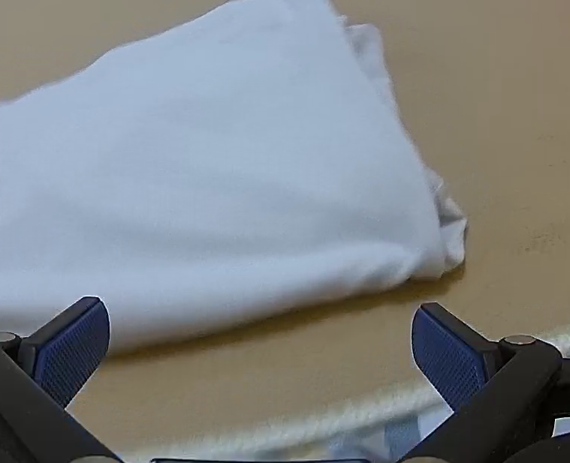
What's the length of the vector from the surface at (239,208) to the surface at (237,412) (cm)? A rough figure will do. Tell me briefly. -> About 12cm apart.
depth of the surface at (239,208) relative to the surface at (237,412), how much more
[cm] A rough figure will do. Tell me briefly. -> My estimate is 5cm.
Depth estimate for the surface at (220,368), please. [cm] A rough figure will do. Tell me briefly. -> 28cm, roughly.
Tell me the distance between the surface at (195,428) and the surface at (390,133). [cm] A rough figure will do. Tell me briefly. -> Roughly 19cm in a straight line.
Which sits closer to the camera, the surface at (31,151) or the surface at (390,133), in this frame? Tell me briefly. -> The surface at (390,133), by the look of it.
